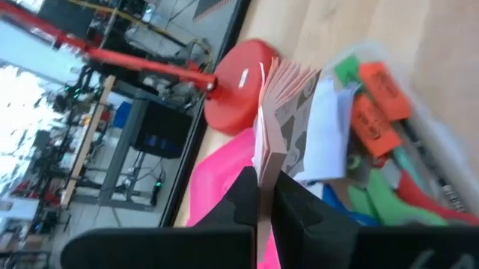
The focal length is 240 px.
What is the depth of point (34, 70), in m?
3.18
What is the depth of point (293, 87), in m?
0.11
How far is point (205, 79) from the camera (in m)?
0.32
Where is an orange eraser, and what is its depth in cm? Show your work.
Position in the image: (391, 100)
Edges: (366, 63), (404, 118)
Size in the image = sqrt((404 - 366)^2 + (118 - 63)^2) = 67 px
True size ≈ 4.9 cm
Depth = focal length * true size / size in the image = 240 * 4.9 / 67 = 17.6 cm
